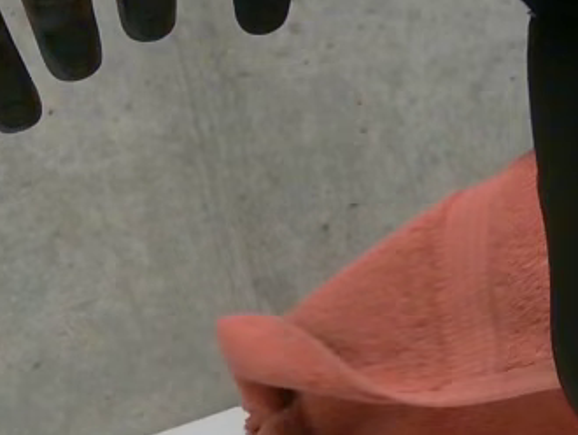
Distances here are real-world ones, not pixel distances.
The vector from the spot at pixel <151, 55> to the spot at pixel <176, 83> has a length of 1.3 inches.
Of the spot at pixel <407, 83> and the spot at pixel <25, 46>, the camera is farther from the spot at pixel <407, 83>.
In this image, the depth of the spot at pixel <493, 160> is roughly 31.0 inches.
